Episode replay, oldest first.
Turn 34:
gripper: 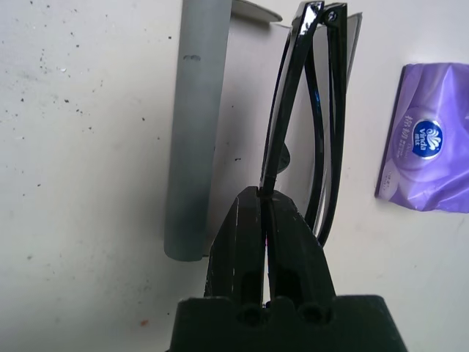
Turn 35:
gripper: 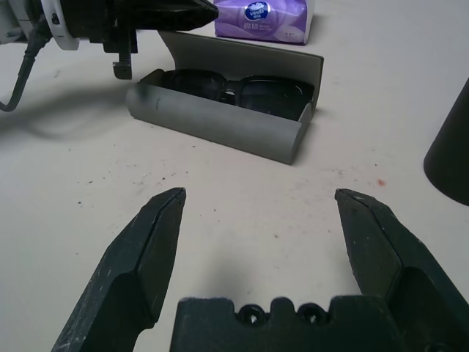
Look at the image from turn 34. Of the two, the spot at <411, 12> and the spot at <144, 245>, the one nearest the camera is the spot at <144, 245>.
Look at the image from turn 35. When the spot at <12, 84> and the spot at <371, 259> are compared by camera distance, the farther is the spot at <12, 84>.
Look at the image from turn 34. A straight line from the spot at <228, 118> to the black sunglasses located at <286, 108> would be 3.2 inches long.
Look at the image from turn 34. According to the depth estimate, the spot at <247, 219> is 4.0 inches from the camera.
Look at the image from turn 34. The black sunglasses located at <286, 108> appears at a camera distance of 4.1 inches.
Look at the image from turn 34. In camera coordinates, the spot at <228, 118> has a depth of 7.2 inches.
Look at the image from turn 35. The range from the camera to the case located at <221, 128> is 8.7 inches.
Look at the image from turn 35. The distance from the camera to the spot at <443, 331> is 2.6 inches.
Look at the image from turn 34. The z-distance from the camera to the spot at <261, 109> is 7.5 inches.
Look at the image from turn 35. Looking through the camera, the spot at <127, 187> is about 7.9 inches away.
